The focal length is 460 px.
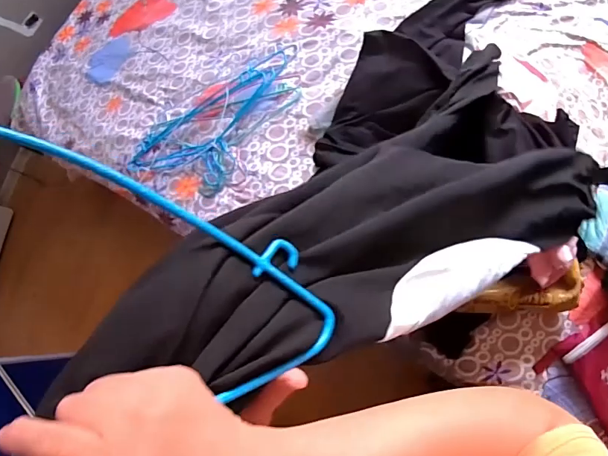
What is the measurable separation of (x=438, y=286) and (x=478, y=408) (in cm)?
17.1

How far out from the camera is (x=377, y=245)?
380 mm

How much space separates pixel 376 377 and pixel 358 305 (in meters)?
1.17

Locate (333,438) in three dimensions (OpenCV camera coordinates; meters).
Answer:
(0.013, 0.106, 0.216)

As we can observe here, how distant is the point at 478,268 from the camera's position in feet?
1.53

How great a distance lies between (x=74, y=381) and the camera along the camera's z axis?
0.655ft

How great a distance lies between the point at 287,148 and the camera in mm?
975

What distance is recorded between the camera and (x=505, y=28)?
88.3cm

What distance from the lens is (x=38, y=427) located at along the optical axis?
0.16m

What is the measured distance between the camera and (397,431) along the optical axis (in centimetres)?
22.8

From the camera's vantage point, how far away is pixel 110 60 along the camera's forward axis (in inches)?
45.78

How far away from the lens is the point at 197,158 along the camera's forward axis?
101.4 centimetres

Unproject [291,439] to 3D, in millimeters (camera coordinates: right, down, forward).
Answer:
(-9, 102, 209)

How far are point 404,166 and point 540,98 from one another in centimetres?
52.3

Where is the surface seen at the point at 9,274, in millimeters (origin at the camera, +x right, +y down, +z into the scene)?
(-1216, 111, 1600)
